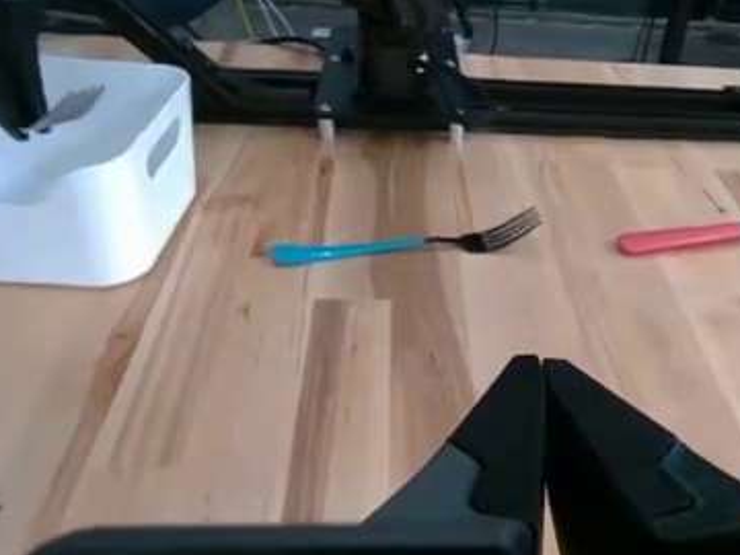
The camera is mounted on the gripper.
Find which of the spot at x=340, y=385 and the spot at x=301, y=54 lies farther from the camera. the spot at x=301, y=54
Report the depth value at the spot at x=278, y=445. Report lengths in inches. 12.6 inches
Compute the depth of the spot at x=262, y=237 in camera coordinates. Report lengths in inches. 17.7 inches
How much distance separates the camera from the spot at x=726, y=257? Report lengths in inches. 16.8 inches
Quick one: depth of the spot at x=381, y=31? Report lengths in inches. 20.5 inches
